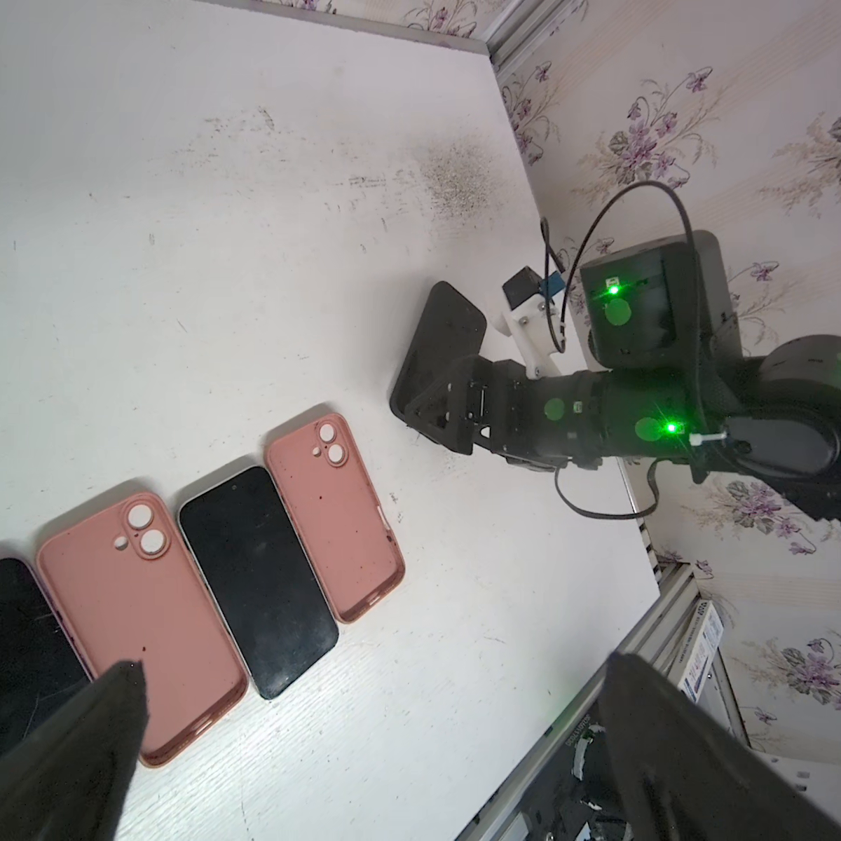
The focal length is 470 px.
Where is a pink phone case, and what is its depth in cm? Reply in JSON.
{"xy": [133, 603], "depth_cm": 30.2}
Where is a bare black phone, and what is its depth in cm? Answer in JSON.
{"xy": [241, 535], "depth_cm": 34.0}
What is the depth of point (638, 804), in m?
0.088
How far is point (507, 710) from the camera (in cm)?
46.0
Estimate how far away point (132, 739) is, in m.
0.091
